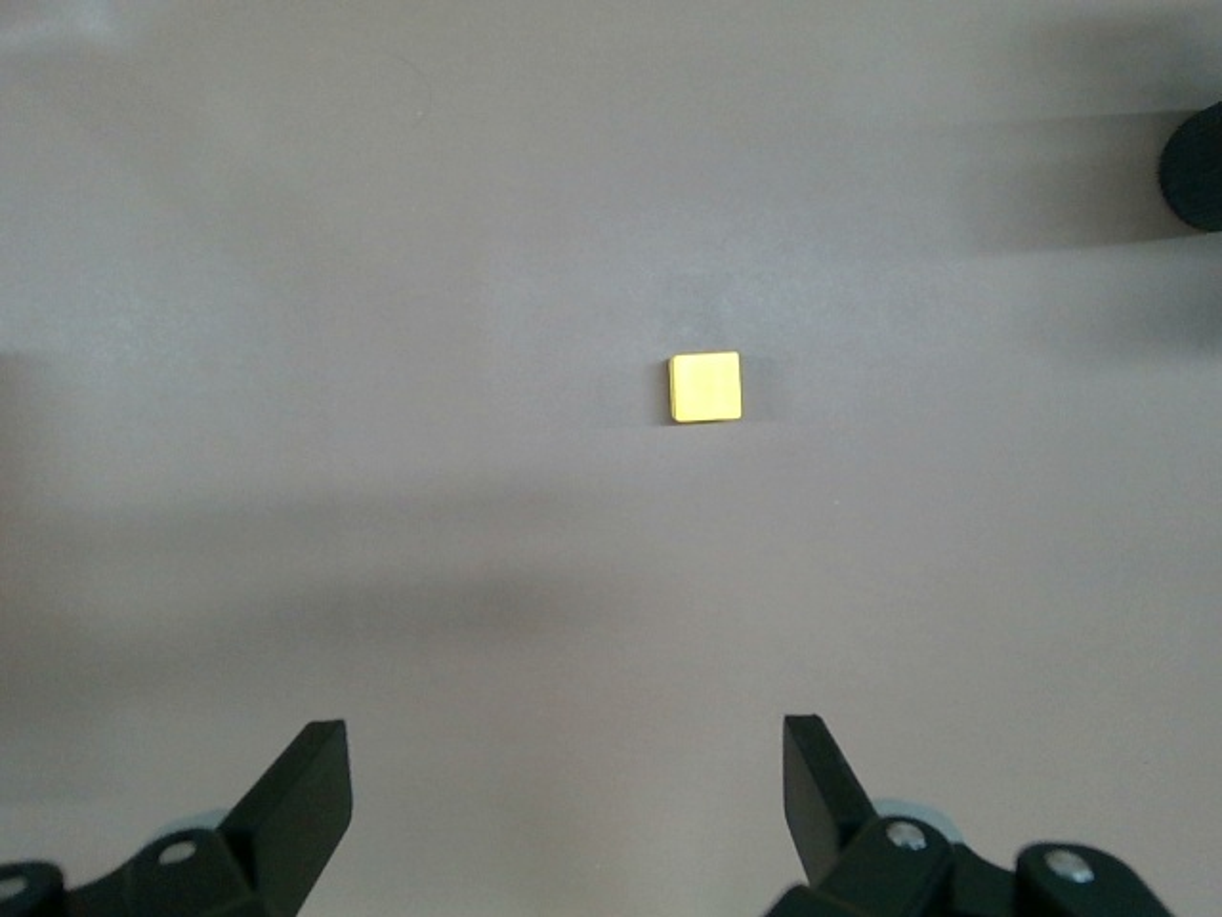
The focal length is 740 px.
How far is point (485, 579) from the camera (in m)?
0.613
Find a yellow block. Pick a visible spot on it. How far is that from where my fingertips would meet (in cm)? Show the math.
Where the fingertips would meet: at (567, 730), depth ≈ 16.4 cm
Yellow block: at (707, 381), depth ≈ 55.4 cm
Forward = object depth - fingertip depth = 55.4 - 16.4 = 39.0 cm
Right of the fingertips ≈ 7.9 cm
Down from the fingertips ≈ -12.0 cm
Straight-line distance = √(forward² + right² + down²) = √(39.0² + 7.9² + (-12.0)²) = 41.6 cm
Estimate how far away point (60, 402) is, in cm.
60.1
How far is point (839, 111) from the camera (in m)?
0.569
